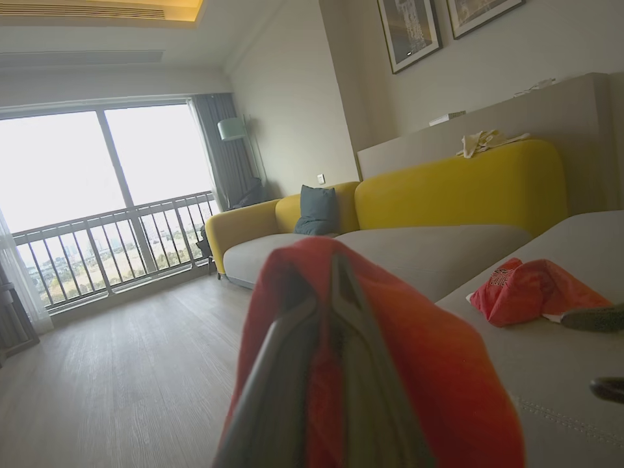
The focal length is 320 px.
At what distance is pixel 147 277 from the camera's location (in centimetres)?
343.4

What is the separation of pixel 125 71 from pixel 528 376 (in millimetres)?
3865

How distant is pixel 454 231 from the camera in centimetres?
127.6

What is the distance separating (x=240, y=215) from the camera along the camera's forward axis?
290.4 centimetres

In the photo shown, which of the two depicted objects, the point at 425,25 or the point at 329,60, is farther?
the point at 329,60

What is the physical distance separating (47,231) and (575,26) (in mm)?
4131

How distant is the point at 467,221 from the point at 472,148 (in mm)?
339

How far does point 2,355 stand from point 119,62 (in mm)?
2660

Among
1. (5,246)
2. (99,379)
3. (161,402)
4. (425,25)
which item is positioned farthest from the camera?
(5,246)

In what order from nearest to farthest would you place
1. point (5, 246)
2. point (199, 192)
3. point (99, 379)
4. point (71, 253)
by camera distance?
point (99, 379), point (5, 246), point (71, 253), point (199, 192)

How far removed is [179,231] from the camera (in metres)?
3.591

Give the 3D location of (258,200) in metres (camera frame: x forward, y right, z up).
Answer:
(3.602, -0.598, 0.375)

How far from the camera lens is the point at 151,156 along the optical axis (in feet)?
11.332

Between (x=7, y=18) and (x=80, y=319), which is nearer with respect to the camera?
(x=7, y=18)

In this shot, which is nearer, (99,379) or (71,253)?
(99,379)

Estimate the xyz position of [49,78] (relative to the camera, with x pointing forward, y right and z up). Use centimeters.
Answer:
(282.9, -232.5, 138.0)

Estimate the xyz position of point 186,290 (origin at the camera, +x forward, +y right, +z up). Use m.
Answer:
(3.134, -1.191, -0.541)

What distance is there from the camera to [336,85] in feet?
7.682

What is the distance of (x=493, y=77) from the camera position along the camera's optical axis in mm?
1709

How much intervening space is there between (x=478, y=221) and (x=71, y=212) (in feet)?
11.444

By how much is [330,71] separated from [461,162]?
1.410 metres

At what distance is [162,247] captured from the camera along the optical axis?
11.481 feet

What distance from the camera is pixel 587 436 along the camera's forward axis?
34.8 centimetres
